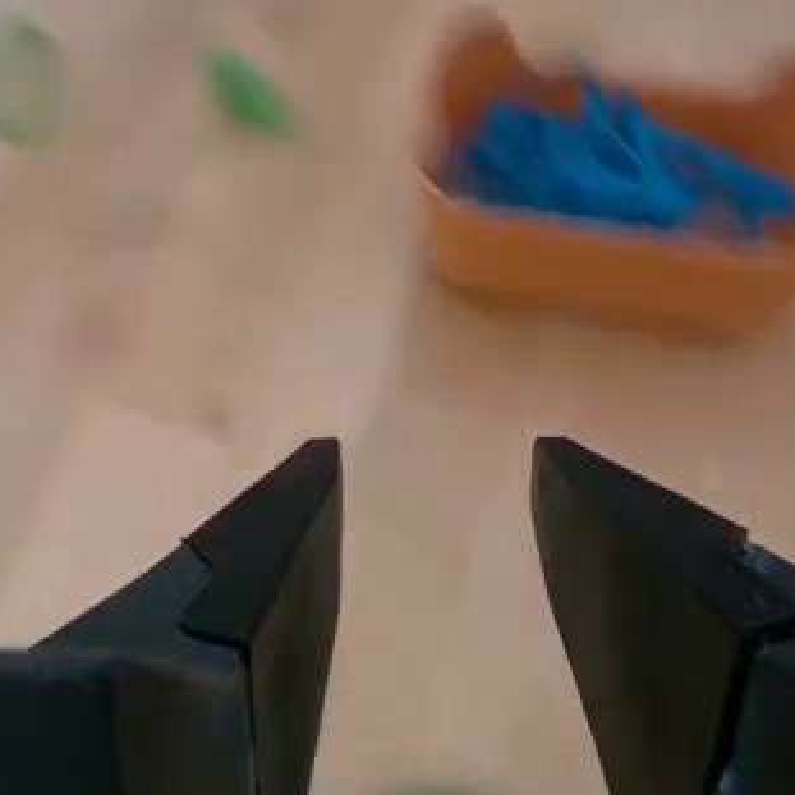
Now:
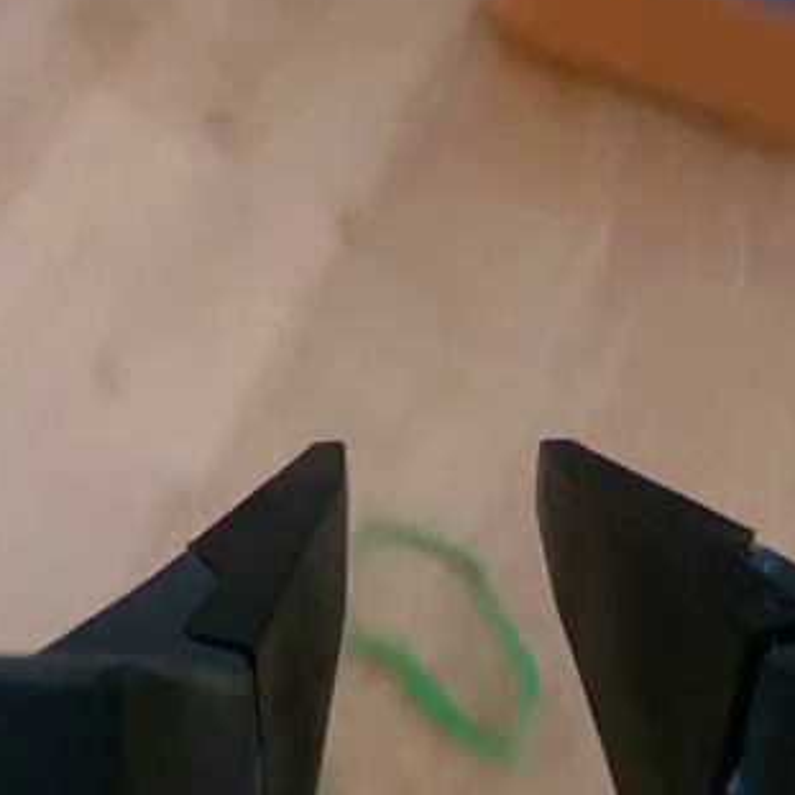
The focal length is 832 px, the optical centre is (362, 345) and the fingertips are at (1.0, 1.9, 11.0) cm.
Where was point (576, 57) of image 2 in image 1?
[519, 299]
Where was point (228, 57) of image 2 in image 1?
[211, 345]
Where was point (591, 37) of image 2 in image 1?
[528, 283]
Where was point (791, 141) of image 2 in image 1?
[730, 334]
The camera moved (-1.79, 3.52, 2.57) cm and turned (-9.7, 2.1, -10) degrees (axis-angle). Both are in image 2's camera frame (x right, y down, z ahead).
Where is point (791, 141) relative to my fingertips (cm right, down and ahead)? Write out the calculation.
Same point in image 1: (730, 334)
Lens distortion: small
Without the rotation = (730, 334) rotated by (9.7, -2.1, 10) degrees = (706, 255)
Parallax in y = 255 − 141 = 114 px
Pixels from centre = 255 − 345 = -90 px
Depth = (focal length × move down − pixels from centre × move ahead) ÷ parallax = (832 × 3.52 − (-90) × 2.57) ÷ 114 = (2928.64 − (-231.3)) ÷ 114 = 3159.94 ÷ 114 = 27.7 cm
Right of the camera ≈ 14.4 cm
Down from the camera ≈ -6.9 cm
Offset = (right, down, depth) − fingertips = (14.4, -6.9, 27.7) − (1.0, 1.9, 11.0) = (13.4, -8.8, 16.7) cm
Between the fingers? no
